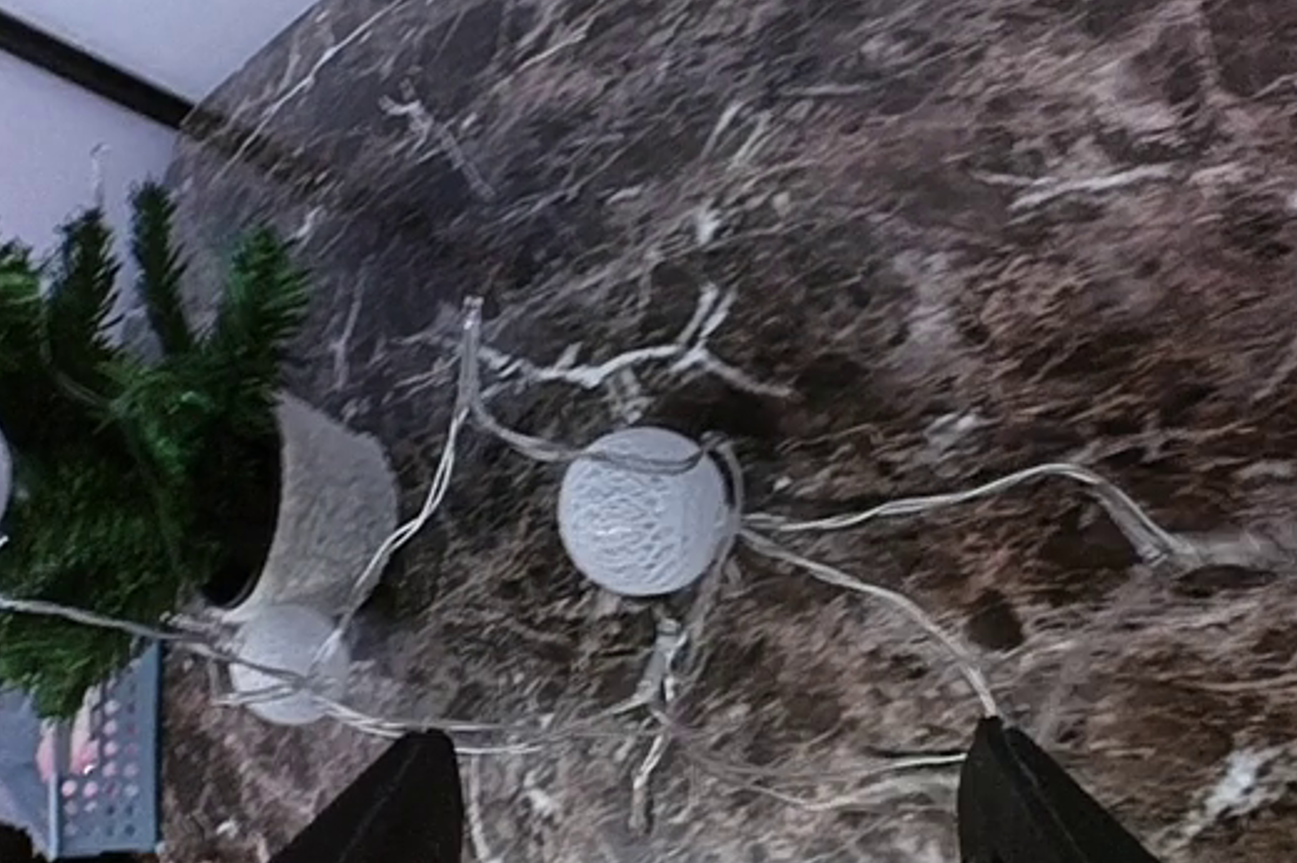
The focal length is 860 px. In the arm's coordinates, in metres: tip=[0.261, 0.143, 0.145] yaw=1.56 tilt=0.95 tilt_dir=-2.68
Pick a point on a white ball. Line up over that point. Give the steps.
White ball: at (644, 532)
Spot straight below the gripper: (997, 700)
Offset right in the picture ≈ -0.088 m
Offset up in the picture ≈ 0.051 m
Picture right, in the arm's axes = (cos(yaw), sin(yaw)) = (cos(1.56), sin(1.56)) = (0.011, 1.000)
Picture up, in the arm's axes = (-sin(yaw), cos(yaw)) = (-1.000, 0.011)
Move = offset right · picture right + offset up · picture up = -0.088 · (0.011, 1.000) + 0.051 · (-1.000, 0.011) = (-0.052, -0.087) m
Target = tip + move = (0.261, 0.143) + (-0.052, -0.087) = (0.209, 0.056) m
Length of the move = √((-0.052)² + (-0.087)²) = 0.101 m
Already lined up (within 0.02 m)? 0.101 ≥ 0.02, so no
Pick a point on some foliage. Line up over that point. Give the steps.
Foliage: at (140, 455)
Spot straight below the gripper: (997, 700)
Offset right in the picture ≈ -0.243 m
Offset up in the picture ≈ 0.070 m
Picture right, in the arm's axes = (cos(yaw), sin(yaw)) = (cos(1.56), sin(1.56)) = (0.011, 1.000)
Picture up, in the arm's axes = (-sin(yaw), cos(yaw)) = (-1.000, 0.011)
Move = offset right · picture right + offset up · picture up = -0.243 · (0.011, 1.000) + 0.070 · (-1.000, 0.011) = (-0.073, -0.242) m
Target = tip + move = (0.261, 0.143) + (-0.073, -0.242) = (0.188, -0.099) m
Length of the move = √((-0.073)² + (-0.242)²) = 0.253 m
Already lined up (within 0.02 m)? 0.253 ≥ 0.02, so no
